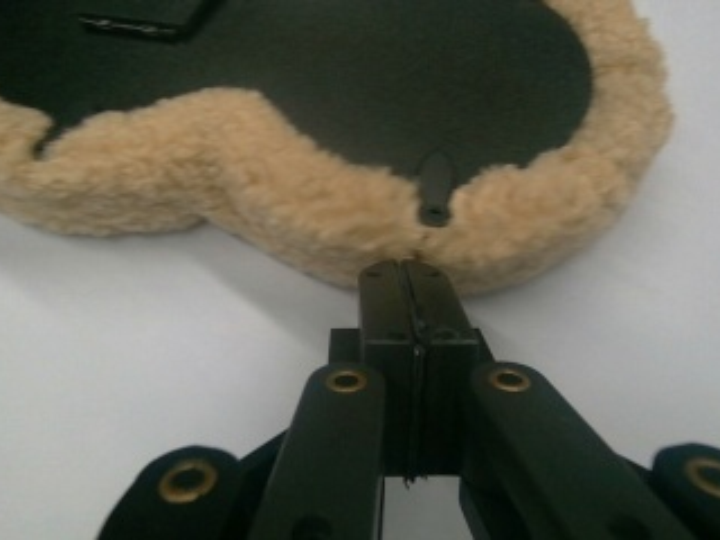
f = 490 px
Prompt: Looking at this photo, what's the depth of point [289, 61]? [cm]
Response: 13.1cm.

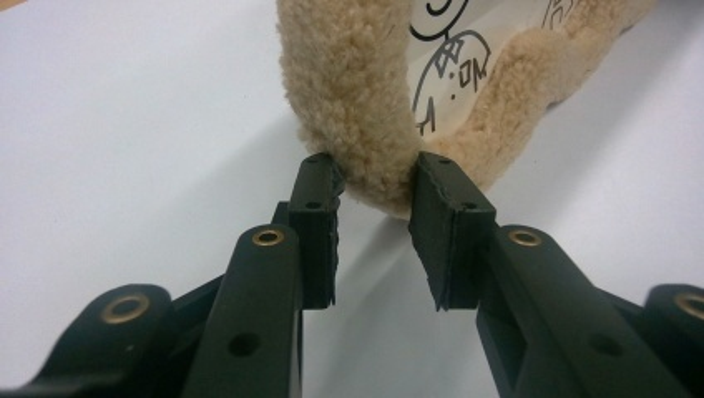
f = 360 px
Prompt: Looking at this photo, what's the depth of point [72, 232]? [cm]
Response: 15.2cm.

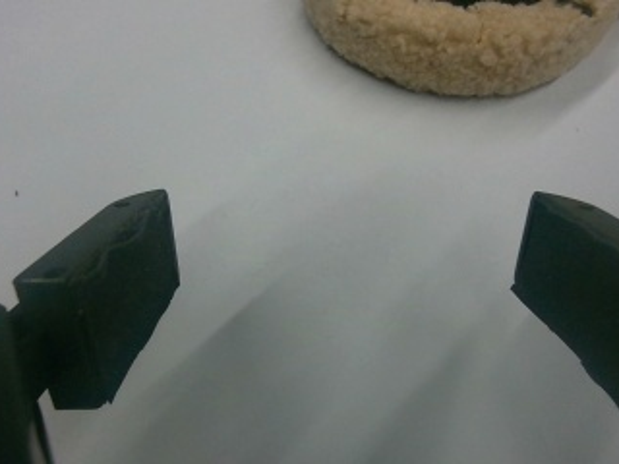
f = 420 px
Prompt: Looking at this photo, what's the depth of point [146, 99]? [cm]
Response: 16.1cm.

